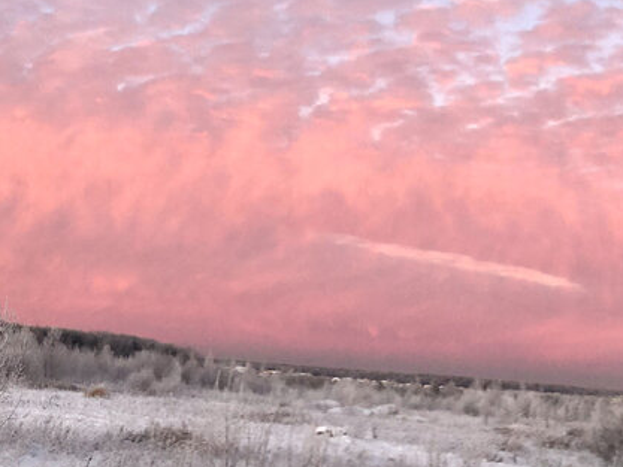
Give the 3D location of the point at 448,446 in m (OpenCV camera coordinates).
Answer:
(6.63, 9.86, 46.31)

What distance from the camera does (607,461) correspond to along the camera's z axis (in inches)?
1861

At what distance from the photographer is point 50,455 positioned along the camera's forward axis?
2611 centimetres

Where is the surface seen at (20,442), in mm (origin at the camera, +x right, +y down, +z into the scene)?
(-7178, 5231, 28128)

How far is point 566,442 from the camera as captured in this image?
5621 cm

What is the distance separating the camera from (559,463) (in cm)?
4337

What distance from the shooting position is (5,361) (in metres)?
24.4

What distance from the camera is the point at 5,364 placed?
24.5m

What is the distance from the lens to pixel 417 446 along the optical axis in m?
45.2

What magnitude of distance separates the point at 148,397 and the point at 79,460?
183 feet

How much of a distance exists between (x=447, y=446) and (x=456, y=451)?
8.82ft

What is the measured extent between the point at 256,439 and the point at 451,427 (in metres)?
40.5

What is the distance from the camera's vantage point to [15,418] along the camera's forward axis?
3496 cm

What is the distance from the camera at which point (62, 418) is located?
131ft

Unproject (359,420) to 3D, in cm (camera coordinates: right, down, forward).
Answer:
(377, 1273, 6989)
